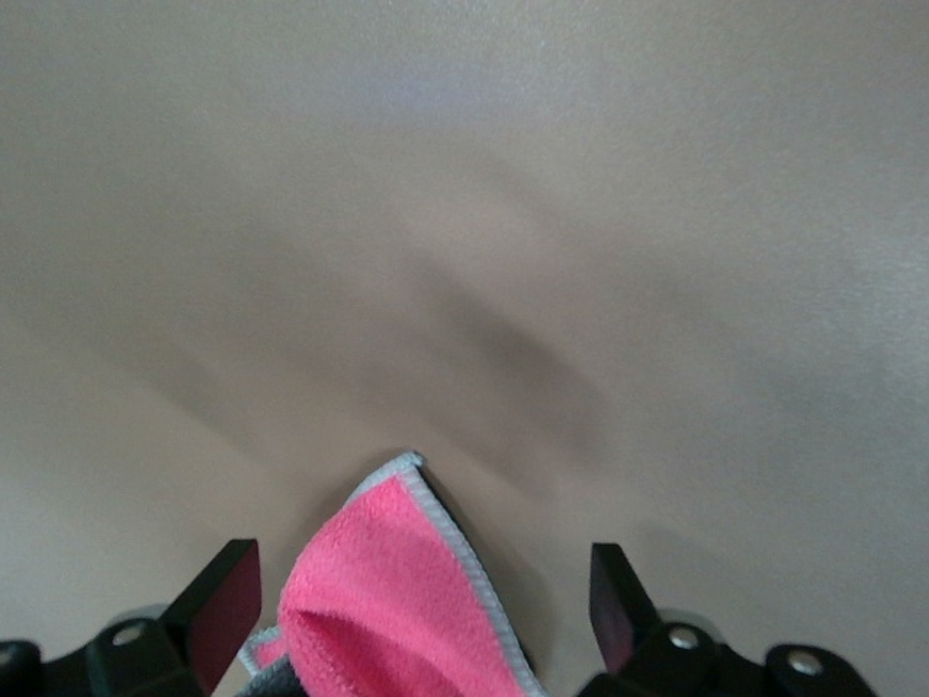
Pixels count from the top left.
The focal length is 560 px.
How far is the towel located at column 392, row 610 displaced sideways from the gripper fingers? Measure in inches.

0.6 left

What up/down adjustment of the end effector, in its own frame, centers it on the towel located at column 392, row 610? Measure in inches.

1.5 down

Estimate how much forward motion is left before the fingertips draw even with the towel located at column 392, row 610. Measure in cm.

3.2

